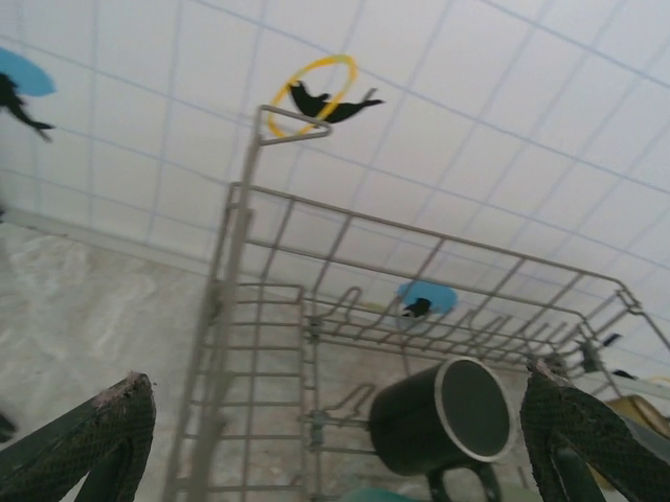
The approach depth from the fingertips to the black mug at pixel x=440, y=418 is about 138 millimeters.
For a straight-on approach to the black mug at pixel x=440, y=418, shift the end effector 75 millimeters to the right and 169 millimeters down.
